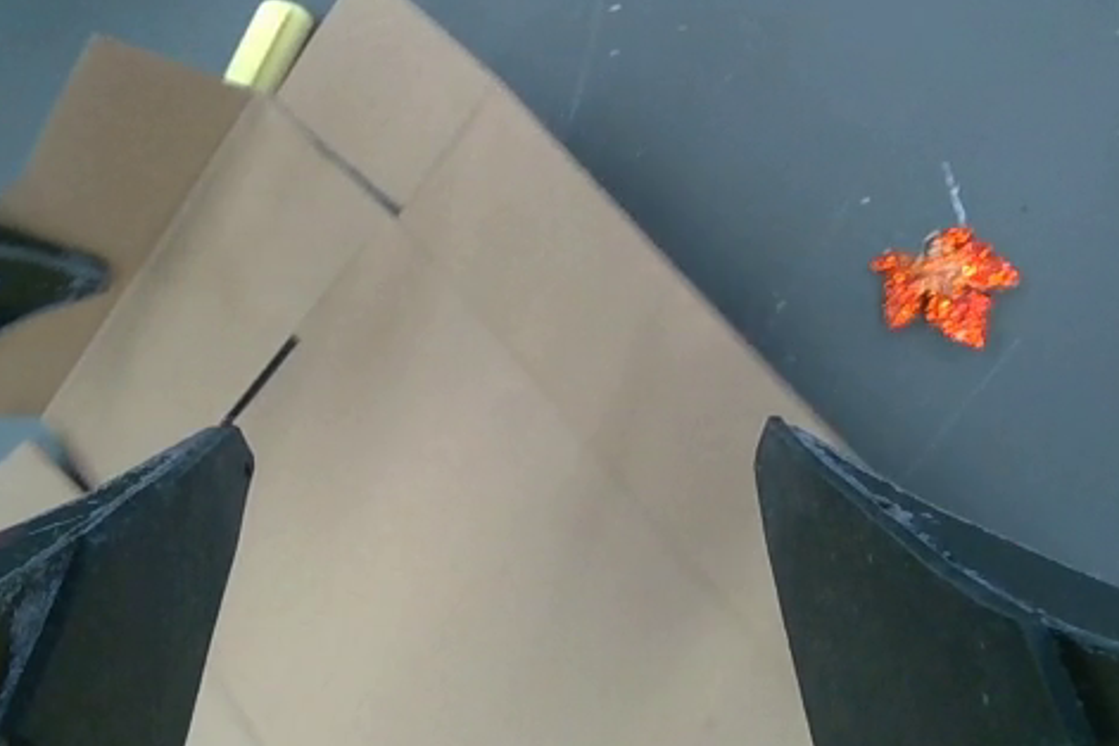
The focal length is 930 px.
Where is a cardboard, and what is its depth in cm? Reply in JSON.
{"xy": [476, 526], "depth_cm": 31.0}
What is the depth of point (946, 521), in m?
0.106
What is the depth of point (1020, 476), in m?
0.312
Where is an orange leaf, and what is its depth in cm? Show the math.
Location: (946, 279)
Endpoints: (870, 263), (992, 294)
Size in the image = √((992 - 870)² + (294 - 263)²) = 126 px
Real size ≈ 4.2 cm
Distance from the camera = focal length · real size / size in the image = 930 · 4.2 / 126 = 31.0 cm
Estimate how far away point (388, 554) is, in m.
0.322
